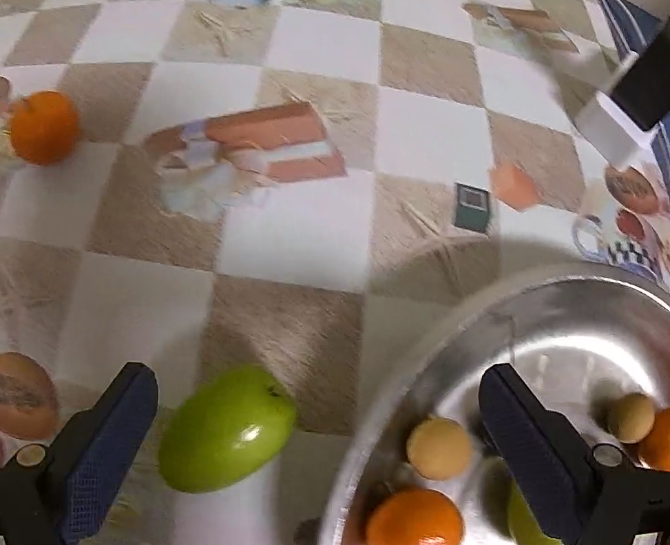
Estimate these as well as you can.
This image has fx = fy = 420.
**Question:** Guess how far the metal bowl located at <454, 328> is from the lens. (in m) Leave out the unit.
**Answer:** 0.150

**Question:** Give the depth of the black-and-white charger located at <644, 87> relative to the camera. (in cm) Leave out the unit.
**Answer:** 18.7

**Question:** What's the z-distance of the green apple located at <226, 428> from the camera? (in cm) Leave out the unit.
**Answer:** 13.2

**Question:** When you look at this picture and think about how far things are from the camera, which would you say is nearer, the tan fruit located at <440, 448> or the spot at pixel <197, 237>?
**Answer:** tan fruit located at <440, 448>

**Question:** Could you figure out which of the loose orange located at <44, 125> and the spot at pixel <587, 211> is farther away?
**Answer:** spot at pixel <587, 211>

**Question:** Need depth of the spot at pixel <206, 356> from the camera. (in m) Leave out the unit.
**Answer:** 0.168

